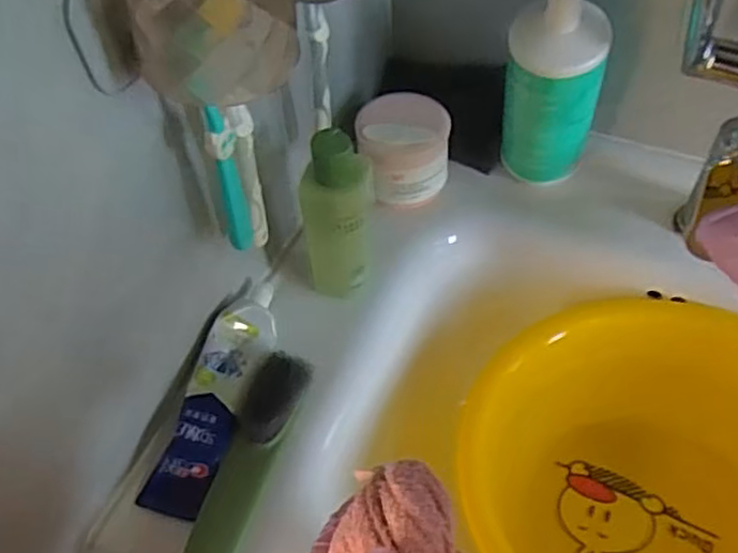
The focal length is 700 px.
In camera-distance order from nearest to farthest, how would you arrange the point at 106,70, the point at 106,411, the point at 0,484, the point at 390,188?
the point at 106,70 < the point at 0,484 < the point at 106,411 < the point at 390,188

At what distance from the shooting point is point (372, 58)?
2.072 ft

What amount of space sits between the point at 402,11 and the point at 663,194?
274mm

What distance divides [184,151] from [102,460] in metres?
0.20

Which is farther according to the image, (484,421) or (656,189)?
(656,189)

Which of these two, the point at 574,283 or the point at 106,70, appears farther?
the point at 574,283

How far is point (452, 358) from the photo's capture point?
0.58m

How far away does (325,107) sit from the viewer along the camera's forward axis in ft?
1.58

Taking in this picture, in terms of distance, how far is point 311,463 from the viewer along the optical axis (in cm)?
50.9

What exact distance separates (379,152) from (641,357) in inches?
10.71

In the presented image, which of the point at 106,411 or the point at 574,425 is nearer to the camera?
the point at 106,411

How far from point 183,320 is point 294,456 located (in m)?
0.13

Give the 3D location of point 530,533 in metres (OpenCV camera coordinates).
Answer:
(0.121, 0.192, 0.523)

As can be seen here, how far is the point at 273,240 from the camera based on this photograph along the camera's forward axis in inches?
22.18

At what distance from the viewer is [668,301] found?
55.8 cm

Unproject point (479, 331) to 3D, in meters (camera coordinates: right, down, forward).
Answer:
(0.092, 0.046, 0.586)

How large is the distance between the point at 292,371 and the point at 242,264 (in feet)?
0.33

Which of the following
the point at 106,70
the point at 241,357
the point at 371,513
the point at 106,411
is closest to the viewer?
the point at 371,513

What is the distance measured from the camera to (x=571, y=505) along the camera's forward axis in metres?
0.54

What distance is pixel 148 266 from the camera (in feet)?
1.36

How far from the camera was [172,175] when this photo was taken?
15.99 inches

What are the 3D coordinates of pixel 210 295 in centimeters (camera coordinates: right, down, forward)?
(-11.3, 1.4, 49.5)

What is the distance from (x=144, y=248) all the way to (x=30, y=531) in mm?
168
